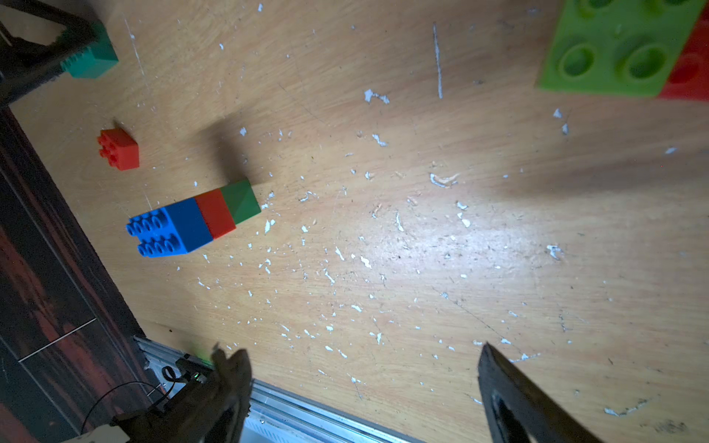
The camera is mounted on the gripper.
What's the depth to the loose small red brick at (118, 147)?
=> I'd estimate 27.4 cm.
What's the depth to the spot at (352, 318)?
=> I'd estimate 22.8 cm.
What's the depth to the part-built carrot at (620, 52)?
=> I'd estimate 7.3 cm.
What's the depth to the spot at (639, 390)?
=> I'd estimate 14.1 cm.
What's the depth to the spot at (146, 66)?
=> I'd estimate 23.0 cm.
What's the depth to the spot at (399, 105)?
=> I'd estimate 14.3 cm.
